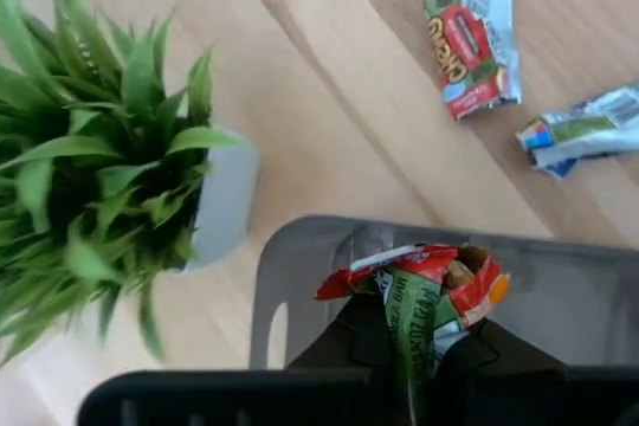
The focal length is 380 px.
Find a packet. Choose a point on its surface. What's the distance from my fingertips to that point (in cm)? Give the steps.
Where the fingertips would meet: pixel (393, 284), depth ≈ 11.0 cm
Packet: pixel (469, 23), depth ≈ 18.4 cm
Forward = object depth − fingertip depth = 18.4 − 11.0 = 7.4 cm
Right of the fingertips ≈ 4.4 cm
Down from the fingertips ≈ -11.3 cm
Total distance = √(forward² + right² + down²) = √(7.4² + 4.4² + (-11.3)²) = 14.2 cm
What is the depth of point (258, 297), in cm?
22.8
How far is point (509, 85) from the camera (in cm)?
17.9
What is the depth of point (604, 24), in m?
0.191
